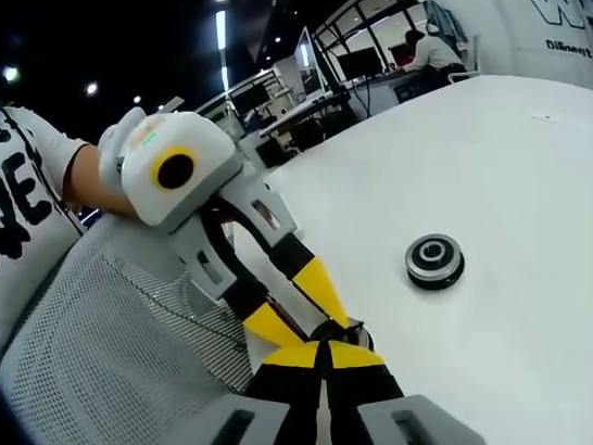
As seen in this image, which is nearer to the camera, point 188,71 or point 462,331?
point 462,331

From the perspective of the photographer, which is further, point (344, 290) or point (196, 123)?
point (344, 290)

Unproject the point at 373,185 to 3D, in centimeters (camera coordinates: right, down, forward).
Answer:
(10.1, -5.1, 29.1)

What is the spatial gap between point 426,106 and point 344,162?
33.0 centimetres

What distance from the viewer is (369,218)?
9.33 inches

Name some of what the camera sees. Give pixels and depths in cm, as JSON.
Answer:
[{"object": "metal wheel", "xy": [347, 332], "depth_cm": 12.5}]

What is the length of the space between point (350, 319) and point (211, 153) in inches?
5.25

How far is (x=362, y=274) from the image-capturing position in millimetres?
183

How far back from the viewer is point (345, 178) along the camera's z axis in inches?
13.70

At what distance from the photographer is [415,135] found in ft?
1.194

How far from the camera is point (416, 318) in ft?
0.410

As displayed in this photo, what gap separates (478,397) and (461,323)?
0.050m

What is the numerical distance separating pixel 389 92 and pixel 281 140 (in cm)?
217.0

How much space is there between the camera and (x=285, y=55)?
4194 mm

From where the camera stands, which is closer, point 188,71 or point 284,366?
point 284,366

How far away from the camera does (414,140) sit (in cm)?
34.4

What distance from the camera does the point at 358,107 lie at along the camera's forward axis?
6.799 feet

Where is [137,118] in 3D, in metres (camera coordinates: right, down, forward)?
(-0.110, -0.071, 0.117)
